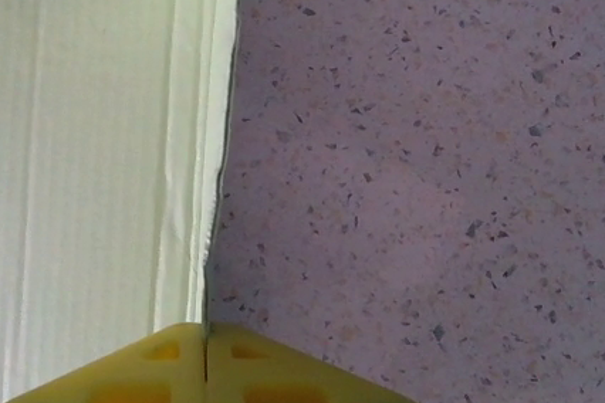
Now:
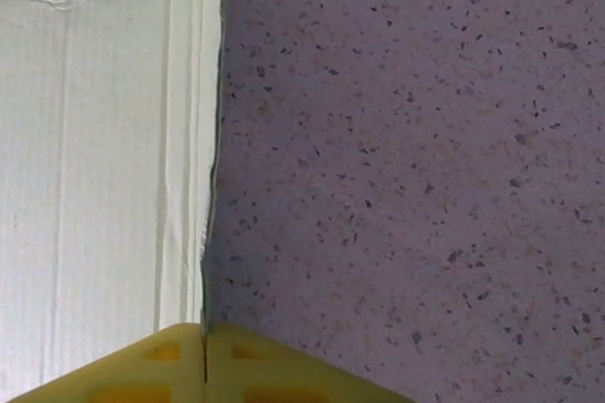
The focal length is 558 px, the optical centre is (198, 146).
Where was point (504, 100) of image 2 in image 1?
[516, 29]
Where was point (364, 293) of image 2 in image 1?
[372, 288]
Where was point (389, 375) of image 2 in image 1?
[411, 382]
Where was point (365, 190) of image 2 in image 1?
[362, 161]
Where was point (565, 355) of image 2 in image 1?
[603, 327]
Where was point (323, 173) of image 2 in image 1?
[309, 146]
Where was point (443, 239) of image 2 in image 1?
[459, 209]
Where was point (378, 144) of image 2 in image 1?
[372, 100]
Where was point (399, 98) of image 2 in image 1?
[393, 39]
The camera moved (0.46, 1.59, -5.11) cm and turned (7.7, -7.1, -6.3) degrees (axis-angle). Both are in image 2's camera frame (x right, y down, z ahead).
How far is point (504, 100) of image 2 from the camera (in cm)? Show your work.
Match in image 1: (516, 29)
Lens distortion: small
With the camera's turn undone = (516, 29) rotated by (-7.7, 7.1, 6.3) degrees = (617, 141)
Disparity in x = 617 - 504 = 113 px
Pixels from centre = 617 - 198 = 419 px
Depth = (focal length * move right - pixels from centre * move ahead) / disparity = (558 * 0.46 - 419 * (-5.11)) / 113 = (256.68 - (-2141.09)) / 113 = 2397.77 / 113 = 21.2 cm
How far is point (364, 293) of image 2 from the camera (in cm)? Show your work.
Match in image 1: (372, 288)
Lens distortion: small
With the camera's turn undone = (372, 288) rotated by (-7.7, 7.1, 6.3) degrees = (439, 405)
Disparity in y = 405 - 293 = 112 px
Pixels from centre = 405 - 146 = 259 px
Depth = (focal length * move down - pixels from centre * move ahead) / disparity = (558 * 1.59 - 259 * (-5.11)) / 112 = (887.22 - (-1323.49)) / 112 = 2210.71 / 112 = 19.7 cm
